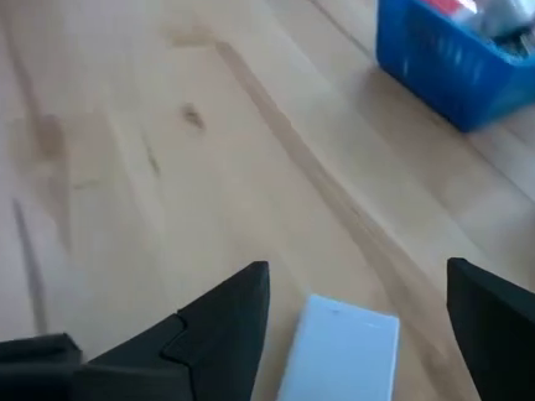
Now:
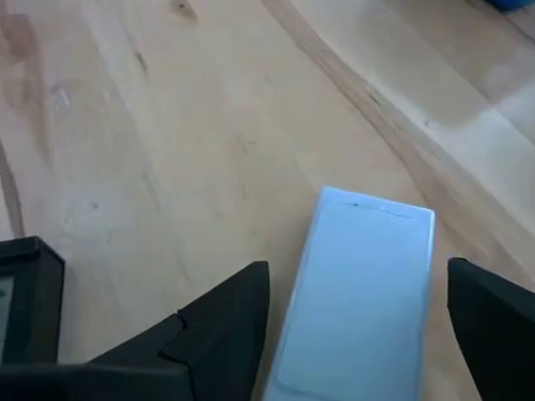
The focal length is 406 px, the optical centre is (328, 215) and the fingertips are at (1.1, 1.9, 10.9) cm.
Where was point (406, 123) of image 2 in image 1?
[379, 232]
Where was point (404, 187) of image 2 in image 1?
[376, 294]
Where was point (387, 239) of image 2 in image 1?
[360, 344]
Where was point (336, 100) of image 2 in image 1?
[320, 209]
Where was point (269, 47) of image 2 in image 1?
[265, 158]
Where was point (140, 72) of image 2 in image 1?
[153, 175]
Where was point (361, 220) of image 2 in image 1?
[340, 324]
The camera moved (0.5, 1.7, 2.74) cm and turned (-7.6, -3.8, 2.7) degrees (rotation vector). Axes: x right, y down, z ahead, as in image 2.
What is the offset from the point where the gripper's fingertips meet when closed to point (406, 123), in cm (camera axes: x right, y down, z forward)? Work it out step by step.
Same point in image 1: (379, 232)
Lens distortion: small
Corrected for the turn = (379, 232) rotated by (7.6, 3.8, -2.7) degrees = (406, 175)
Shift in y = 175 - 123 = 52 px
Pixels from centre = 175 - 215 = -40 px
Depth = (focal length · move down - pixels from centre · move ahead) / shift = (406 · 1.7 - (-40) · 2.74) / 52 = (690.2 - (-109.6)) / 52 = 799.8 / 52 = 15.4 cm
Right of the camera = (x - centre x) · depth / focal length = (406 - 328) · 15.4 / 406 = 3.0 cm
Down from the camera = (y - centre y) · depth / focal length = (123 - 215) · 15.4 / 406 = -3.5 cm
Offset = (right, down, depth) - fingertips = (3.0, -3.5, 15.4) - (1.1, 1.9, 10.9) = (1.9, -5.4, 4.5) cm
Would closing now pinch that exact spot? no
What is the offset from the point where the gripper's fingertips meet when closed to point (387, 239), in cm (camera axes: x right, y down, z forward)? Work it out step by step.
Same point in image 1: (360, 344)
Lens distortion: small
Corrected for the turn = (360, 344) rotated by (7.6, 3.8, -2.7) degrees = (391, 285)
Shift in y = 285 - 239 = 46 px
Pixels from centre = 285 - 215 = 70 px
Depth = (focal length · move down - pixels from centre · move ahead) / shift = (406 · 1.7 - 70 · 2.74) / 46 = (690.2 - 191.8) / 46 = 498.4 / 46 = 10.8 cm
Right of the camera = (x - centre x) · depth / focal length = (387 - 328) · 10.8 / 406 = 1.6 cm
Down from the camera = (y - centre y) · depth / focal length = (239 - 215) · 10.8 / 406 = 0.6 cm
Offset = (right, down, depth) - fingertips = (1.6, 0.6, 10.8) - (1.1, 1.9, 10.9) = (0.5, -1.3, -0.1) cm
Would closing now pinch that exact spot? maybe
